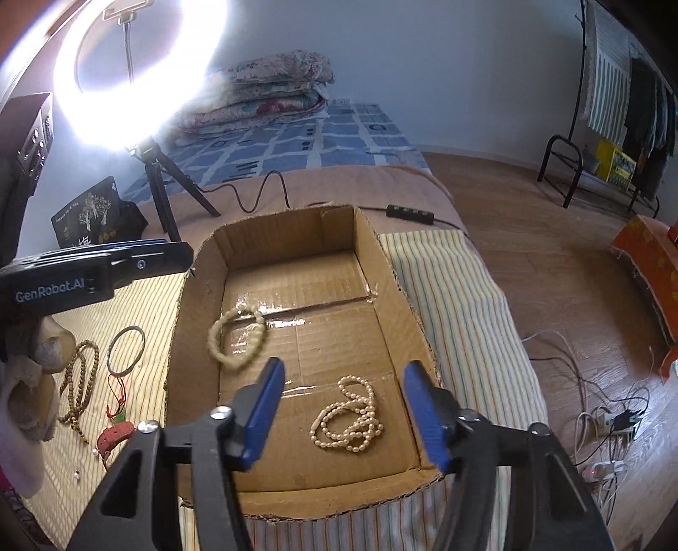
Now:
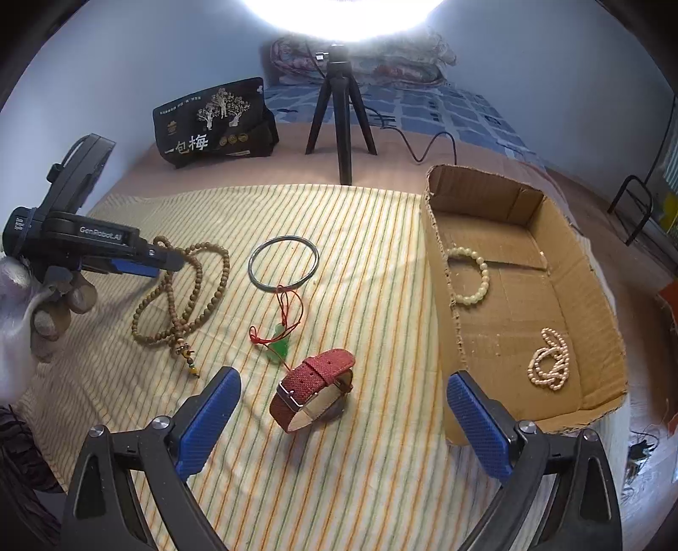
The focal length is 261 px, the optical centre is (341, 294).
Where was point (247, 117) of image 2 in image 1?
[111, 214]
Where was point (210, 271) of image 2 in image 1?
[89, 364]
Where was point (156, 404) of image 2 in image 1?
[73, 463]
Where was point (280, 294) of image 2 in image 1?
[120, 378]
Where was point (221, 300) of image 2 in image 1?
[94, 386]
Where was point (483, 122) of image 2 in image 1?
[363, 134]
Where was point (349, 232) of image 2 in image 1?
[165, 315]
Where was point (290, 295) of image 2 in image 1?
[127, 377]
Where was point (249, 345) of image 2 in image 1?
[107, 419]
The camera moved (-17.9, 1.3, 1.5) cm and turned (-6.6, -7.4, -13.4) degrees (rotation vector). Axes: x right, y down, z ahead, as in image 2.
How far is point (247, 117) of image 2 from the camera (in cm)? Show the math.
In image 1: (111, 214)
Lens distortion: too large to triangulate
Depth: about 33.4 cm
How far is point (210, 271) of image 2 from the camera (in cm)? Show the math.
In image 1: (89, 364)
Lens distortion: too large to triangulate
Depth: about 24.5 cm
